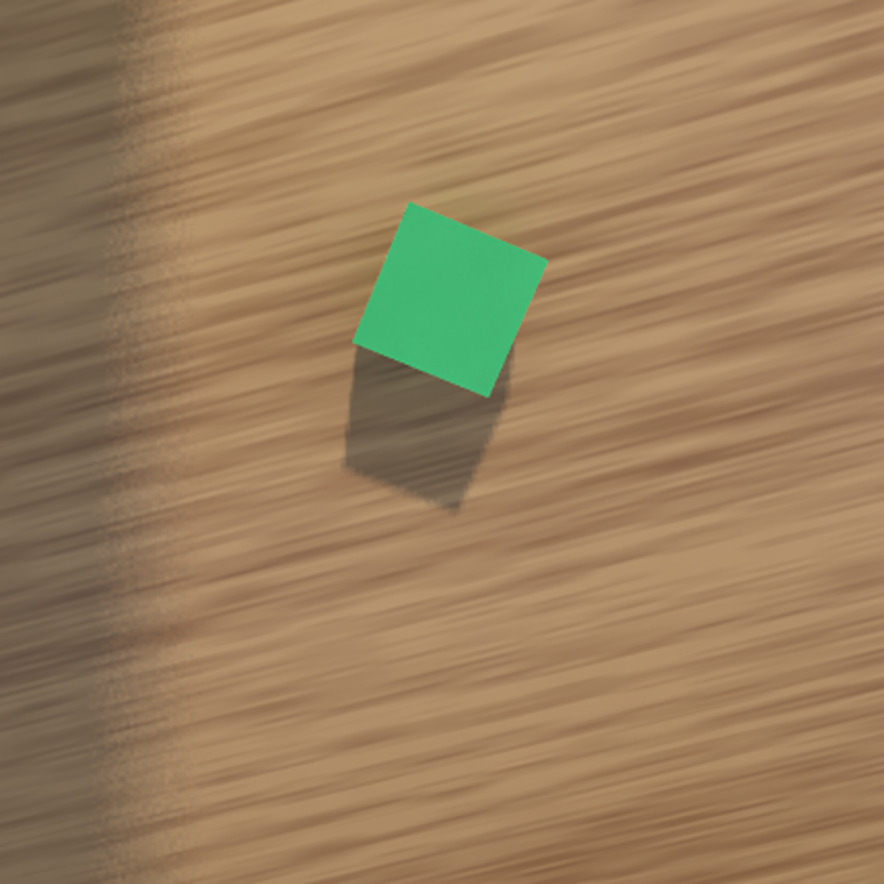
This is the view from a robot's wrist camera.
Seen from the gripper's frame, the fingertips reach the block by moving one centimetre to the right, four centimetres up and ten centimetres forward.
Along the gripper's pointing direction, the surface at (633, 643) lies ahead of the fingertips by twelve centimetres.
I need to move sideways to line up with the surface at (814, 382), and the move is ten centimetres to the right.
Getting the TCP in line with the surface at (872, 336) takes eleven centimetres to the right and three centimetres up.
